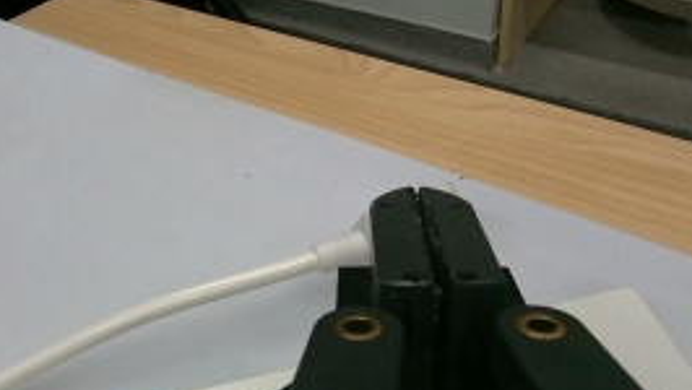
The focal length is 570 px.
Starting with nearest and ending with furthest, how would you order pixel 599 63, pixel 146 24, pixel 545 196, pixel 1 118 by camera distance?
pixel 545 196, pixel 1 118, pixel 146 24, pixel 599 63

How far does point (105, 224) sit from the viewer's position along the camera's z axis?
247 mm

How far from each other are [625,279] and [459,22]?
51.01 inches

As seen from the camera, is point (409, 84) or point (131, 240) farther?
point (409, 84)

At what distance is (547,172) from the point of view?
0.274 m

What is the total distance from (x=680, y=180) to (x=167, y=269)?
23.4 cm

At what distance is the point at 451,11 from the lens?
1.388 m

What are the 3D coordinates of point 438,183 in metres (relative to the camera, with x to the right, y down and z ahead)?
(0.040, -0.005, 0.245)

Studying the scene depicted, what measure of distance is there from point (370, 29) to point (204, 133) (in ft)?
4.355

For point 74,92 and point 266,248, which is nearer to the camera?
point 266,248

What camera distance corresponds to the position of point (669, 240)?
0.778 feet

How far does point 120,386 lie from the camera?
19.0cm

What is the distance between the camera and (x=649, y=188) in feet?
0.852

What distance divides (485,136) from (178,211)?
0.159m

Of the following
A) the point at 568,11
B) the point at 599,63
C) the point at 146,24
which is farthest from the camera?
the point at 568,11

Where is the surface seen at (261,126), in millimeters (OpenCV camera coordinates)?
(-42, -35, 288)

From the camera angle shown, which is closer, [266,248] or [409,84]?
[266,248]

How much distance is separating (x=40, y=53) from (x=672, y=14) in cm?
151.4

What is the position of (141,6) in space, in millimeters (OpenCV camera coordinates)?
(-160, -149, 452)

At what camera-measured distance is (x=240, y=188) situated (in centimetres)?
25.5

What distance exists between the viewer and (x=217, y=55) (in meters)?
0.384

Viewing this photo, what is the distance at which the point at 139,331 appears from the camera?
20.6cm

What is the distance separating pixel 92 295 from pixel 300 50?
220mm
